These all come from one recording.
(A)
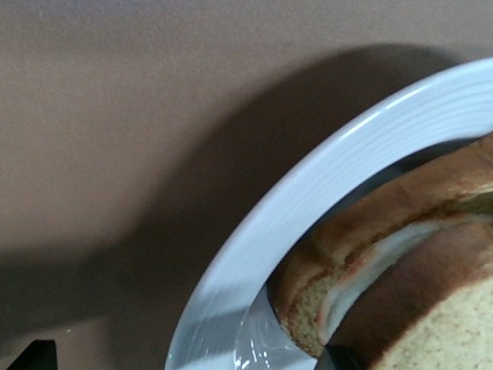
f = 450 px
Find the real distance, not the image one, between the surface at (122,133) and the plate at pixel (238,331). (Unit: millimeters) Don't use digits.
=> eighty-one millimetres
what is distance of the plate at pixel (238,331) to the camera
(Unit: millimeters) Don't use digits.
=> one hundred sixty-one millimetres
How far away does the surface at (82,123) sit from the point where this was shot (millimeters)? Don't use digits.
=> one hundred twenty-eight millimetres
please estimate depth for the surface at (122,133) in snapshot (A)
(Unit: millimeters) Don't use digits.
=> one hundred thirty-five millimetres
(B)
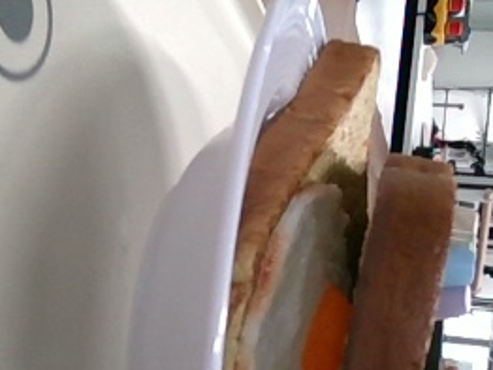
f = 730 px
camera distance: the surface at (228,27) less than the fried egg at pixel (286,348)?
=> nope
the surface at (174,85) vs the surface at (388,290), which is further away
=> the surface at (174,85)
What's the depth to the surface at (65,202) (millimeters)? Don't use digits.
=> two hundred eighteen millimetres
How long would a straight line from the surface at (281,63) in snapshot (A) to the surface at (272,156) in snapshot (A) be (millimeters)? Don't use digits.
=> thirty-five millimetres
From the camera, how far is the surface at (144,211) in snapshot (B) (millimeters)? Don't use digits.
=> two hundred seventy-five millimetres
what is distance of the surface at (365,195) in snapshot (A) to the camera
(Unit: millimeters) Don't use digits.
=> one hundred seventy-one millimetres
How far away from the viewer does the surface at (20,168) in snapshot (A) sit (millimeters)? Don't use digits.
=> one hundred twenty-five millimetres
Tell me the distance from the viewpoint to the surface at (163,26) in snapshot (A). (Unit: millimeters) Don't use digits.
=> one hundred twenty-five millimetres
